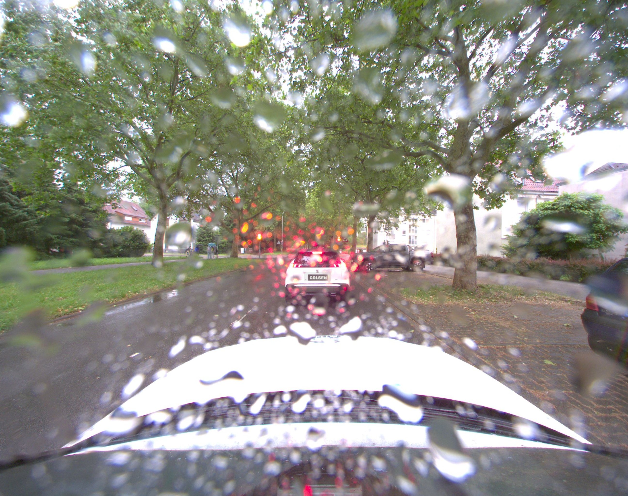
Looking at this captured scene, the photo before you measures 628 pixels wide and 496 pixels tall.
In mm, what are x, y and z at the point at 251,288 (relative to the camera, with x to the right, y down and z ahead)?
(-2539, 1560, 8907)

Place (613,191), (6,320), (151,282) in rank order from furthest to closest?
(613,191) → (151,282) → (6,320)

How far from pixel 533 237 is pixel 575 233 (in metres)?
1.82

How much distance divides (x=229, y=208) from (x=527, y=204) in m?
31.7

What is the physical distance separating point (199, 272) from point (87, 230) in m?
20.2

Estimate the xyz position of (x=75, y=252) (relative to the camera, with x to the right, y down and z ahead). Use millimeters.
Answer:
(-23724, 550, 22992)

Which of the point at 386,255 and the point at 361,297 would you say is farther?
the point at 386,255

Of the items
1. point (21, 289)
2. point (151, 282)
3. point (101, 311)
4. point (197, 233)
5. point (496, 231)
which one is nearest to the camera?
point (101, 311)

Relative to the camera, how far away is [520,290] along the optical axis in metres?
7.44

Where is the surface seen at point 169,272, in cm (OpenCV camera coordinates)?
(-774, 134, 1221)

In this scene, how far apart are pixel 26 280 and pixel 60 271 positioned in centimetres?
433

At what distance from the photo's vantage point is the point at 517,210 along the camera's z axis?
21.8m

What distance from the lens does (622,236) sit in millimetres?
13831

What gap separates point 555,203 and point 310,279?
607 inches

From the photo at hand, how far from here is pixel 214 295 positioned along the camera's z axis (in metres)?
7.68

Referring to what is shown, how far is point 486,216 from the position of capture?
2355cm

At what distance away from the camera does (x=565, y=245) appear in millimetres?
12802

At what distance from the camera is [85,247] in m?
24.5

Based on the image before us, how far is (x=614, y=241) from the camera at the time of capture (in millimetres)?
14150

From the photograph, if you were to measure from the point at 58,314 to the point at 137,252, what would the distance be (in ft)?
97.4

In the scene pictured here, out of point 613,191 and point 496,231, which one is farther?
point 496,231

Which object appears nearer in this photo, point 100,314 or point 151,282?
point 100,314

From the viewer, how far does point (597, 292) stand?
310 cm
